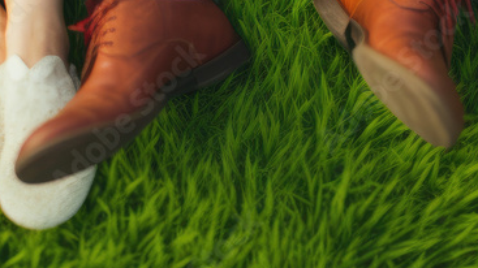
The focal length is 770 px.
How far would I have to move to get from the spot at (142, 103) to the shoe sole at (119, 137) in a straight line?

about 44 mm

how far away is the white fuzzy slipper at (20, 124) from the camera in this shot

about 847 mm

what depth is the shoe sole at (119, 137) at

about 794 mm

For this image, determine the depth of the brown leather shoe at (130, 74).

about 815 mm

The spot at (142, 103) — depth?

about 811 mm

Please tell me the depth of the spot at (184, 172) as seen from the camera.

about 915 mm

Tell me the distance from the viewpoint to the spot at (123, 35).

about 829 mm

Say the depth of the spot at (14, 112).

about 851 mm

